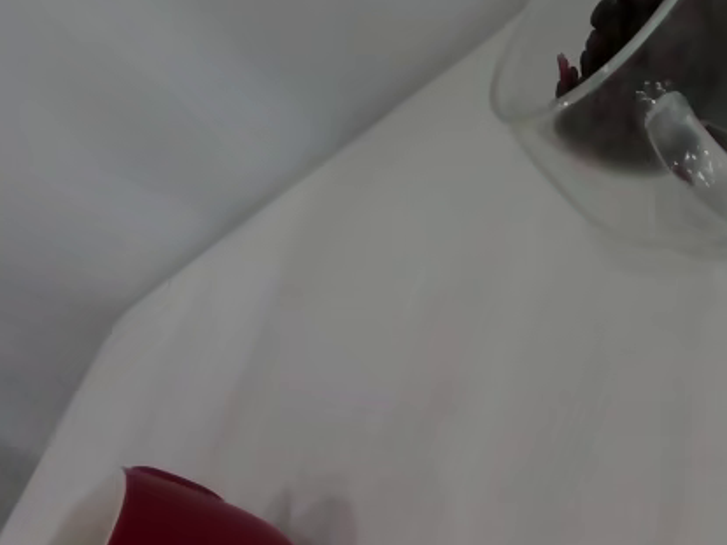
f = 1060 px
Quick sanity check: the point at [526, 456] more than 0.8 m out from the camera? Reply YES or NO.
NO
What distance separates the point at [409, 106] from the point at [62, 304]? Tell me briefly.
Approximately 0.50 m.
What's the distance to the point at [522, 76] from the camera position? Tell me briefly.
Its depth is about 0.37 m.
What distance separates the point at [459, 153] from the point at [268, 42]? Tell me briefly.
About 0.20 m.
